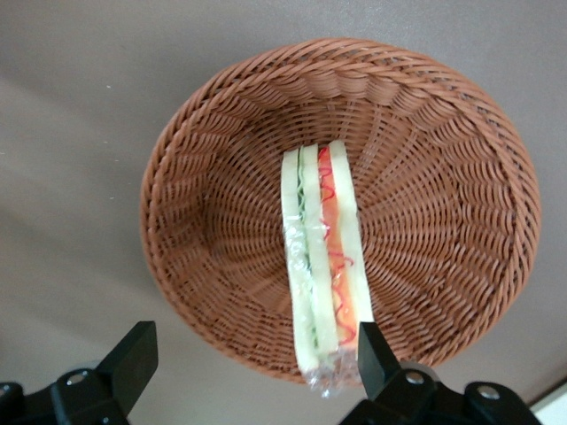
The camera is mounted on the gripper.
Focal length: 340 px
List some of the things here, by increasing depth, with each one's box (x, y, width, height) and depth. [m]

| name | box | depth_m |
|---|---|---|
| wrapped sandwich | [281, 141, 93, 255] | 0.217 |
| brown wicker basket | [141, 39, 399, 343] | 0.272 |

